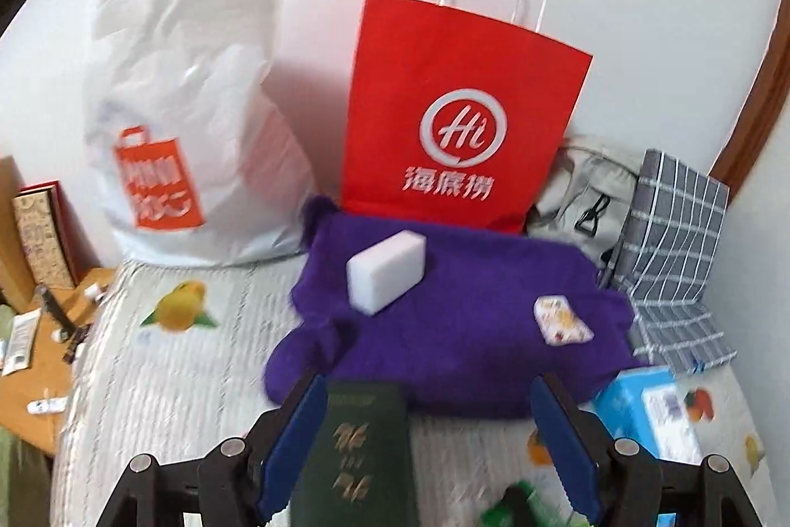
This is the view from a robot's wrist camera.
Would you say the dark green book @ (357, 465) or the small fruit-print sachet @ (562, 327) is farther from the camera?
the small fruit-print sachet
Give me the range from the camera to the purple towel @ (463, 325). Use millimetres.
349 mm
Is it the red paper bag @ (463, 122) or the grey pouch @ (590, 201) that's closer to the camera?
the red paper bag
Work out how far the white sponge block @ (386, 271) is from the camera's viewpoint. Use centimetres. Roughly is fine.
30 cm
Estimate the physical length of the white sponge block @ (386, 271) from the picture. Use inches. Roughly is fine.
4 in
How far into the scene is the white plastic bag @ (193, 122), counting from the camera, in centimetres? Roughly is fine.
18 cm
